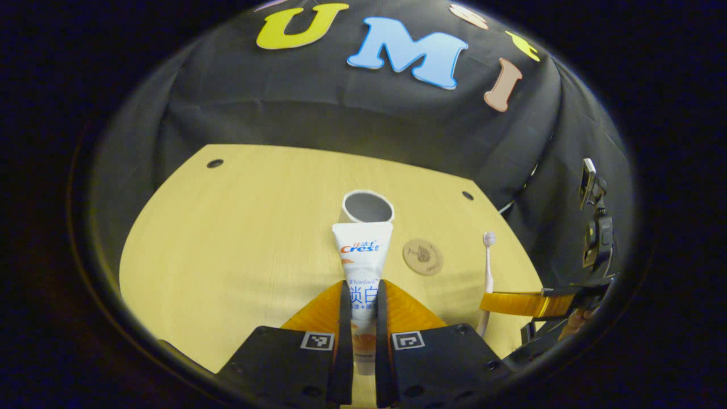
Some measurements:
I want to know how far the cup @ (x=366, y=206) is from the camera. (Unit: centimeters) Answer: 35.0 cm
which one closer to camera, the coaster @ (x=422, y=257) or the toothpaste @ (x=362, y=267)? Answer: The toothpaste
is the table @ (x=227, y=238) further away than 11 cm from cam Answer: Yes
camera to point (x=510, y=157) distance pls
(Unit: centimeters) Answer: 62.0 cm
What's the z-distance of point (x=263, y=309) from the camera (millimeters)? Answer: 201 mm
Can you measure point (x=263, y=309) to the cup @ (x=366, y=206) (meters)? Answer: 0.277 m
